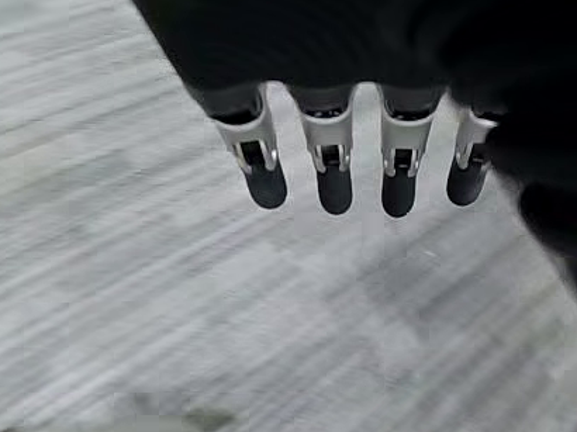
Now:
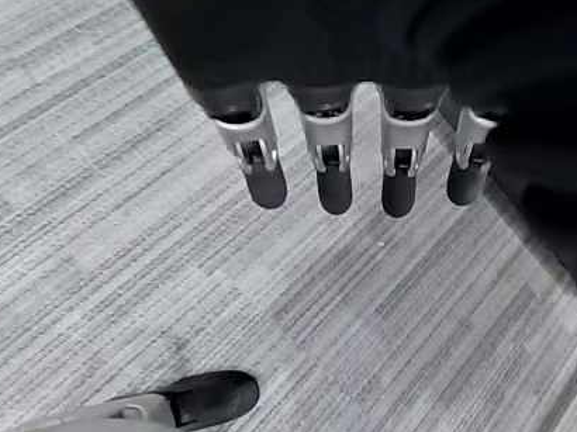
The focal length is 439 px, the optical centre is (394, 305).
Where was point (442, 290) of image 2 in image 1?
[478, 305]
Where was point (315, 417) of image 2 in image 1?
[350, 396]
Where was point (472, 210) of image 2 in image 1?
[513, 239]
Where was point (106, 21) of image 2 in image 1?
hidden
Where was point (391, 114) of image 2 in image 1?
on the gripper
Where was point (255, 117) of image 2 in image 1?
on the gripper
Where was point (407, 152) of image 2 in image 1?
on the gripper
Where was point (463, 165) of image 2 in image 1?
on the gripper
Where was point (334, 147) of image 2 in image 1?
on the gripper
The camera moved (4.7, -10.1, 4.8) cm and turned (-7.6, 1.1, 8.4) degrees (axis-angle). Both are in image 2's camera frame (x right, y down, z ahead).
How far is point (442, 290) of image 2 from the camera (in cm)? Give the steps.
Match in image 1: (478, 305)
Lens distortion: small
Corrected for the turn = (478, 305) rotated by (7.6, -1.1, -8.4) degrees = (465, 235)
Shift in y = 235 - 290 = -55 px
Pixels from centre = 235 - 305 = -70 px
Depth = (focal length * move down - pixels from centre * move ahead) / shift = (439 * (-10.1) - (-70) * 4.8) / (-55) = (-4433.9 - (-336)) / (-55) = -4097.9 / (-55) = 74.5 cm
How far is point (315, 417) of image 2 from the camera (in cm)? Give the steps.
Match in image 1: (350, 396)
Lens distortion: small
Corrected for the turn = (350, 396) rotated by (7.6, -1.1, -8.4) degrees = (352, 343)
Shift in y = 343 - 417 = -74 px
Pixels from centre = 343 - 305 = 38 px
Depth = (focal length * move down - pixels from centre * move ahead) / shift = (439 * (-10.1) - 38 * 4.8) / (-74) = (-4433.9 - 182.4) / (-74) = -4616.3 / (-74) = 62.4 cm
